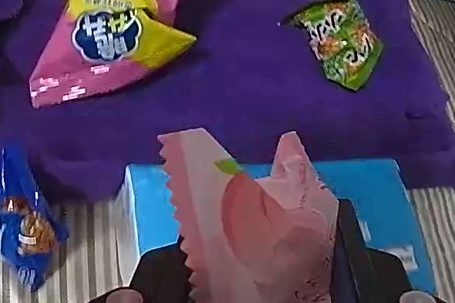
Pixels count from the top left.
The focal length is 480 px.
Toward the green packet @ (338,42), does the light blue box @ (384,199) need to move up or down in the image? up
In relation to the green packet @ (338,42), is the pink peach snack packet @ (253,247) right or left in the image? left
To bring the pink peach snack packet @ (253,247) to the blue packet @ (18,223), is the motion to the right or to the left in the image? left
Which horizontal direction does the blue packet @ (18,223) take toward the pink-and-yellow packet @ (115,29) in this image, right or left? right
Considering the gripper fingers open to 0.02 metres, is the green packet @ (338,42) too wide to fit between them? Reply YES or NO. YES
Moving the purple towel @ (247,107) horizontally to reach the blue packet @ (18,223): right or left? left
